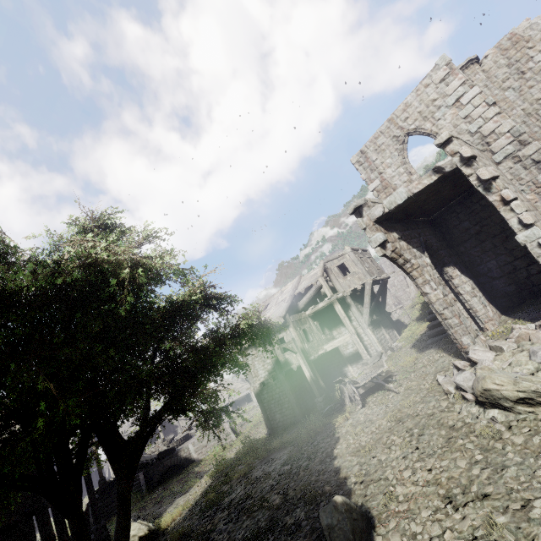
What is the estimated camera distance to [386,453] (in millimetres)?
7309

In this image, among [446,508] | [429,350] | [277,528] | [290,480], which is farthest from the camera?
[429,350]

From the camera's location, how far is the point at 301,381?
61.9 feet

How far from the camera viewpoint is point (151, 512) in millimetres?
16797

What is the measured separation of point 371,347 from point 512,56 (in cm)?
1657

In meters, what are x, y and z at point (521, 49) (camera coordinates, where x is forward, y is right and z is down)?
(10.69, 9.94, -8.73)

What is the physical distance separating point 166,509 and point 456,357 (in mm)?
17147

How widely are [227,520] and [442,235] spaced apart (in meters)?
14.7

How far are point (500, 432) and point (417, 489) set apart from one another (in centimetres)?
207

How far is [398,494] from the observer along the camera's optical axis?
18.6 ft

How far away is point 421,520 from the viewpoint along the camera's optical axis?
475cm

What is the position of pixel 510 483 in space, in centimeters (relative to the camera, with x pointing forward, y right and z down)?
(442, 392, 348)

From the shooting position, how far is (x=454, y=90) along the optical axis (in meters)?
12.1

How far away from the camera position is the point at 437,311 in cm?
950

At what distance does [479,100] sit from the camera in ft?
37.6

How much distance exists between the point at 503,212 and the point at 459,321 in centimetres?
369

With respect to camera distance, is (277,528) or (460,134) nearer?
(277,528)

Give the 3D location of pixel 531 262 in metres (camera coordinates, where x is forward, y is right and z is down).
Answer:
(11.10, 10.70, -0.33)

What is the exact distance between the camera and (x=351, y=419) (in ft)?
37.2

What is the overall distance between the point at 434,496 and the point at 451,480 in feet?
1.53

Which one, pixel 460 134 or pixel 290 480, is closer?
pixel 290 480

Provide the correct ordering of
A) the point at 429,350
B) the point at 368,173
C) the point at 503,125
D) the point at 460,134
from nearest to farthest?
the point at 503,125
the point at 460,134
the point at 429,350
the point at 368,173

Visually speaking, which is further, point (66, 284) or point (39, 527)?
point (39, 527)
